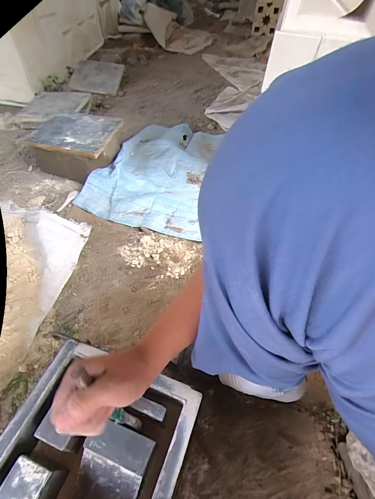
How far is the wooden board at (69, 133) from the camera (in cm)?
87.6
